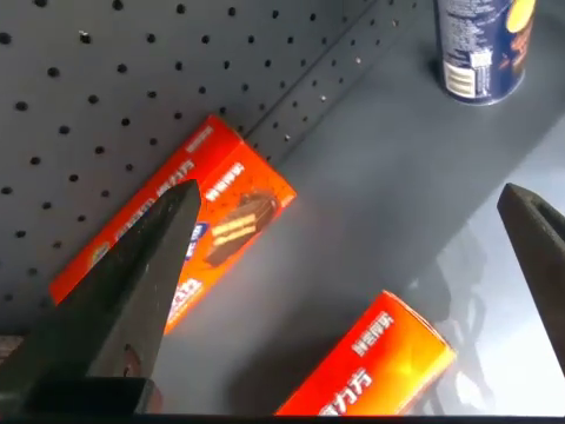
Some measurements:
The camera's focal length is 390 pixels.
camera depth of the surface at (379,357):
172 mm
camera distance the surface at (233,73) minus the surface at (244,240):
-58 mm
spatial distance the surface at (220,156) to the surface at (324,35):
136 mm
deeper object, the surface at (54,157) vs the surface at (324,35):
the surface at (324,35)
